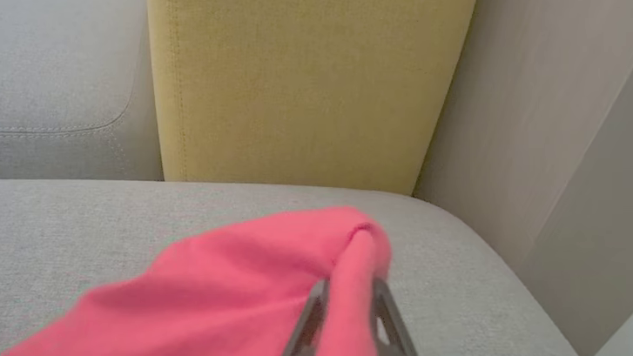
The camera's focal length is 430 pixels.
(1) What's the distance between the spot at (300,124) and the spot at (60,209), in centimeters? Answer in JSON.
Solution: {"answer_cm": 23.3}
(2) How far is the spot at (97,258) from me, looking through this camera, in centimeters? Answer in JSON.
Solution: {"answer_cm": 26.0}
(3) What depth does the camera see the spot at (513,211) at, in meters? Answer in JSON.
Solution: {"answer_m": 0.408}
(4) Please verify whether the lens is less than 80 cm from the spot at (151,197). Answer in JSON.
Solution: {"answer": true}
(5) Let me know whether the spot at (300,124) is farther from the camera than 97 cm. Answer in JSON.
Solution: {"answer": false}
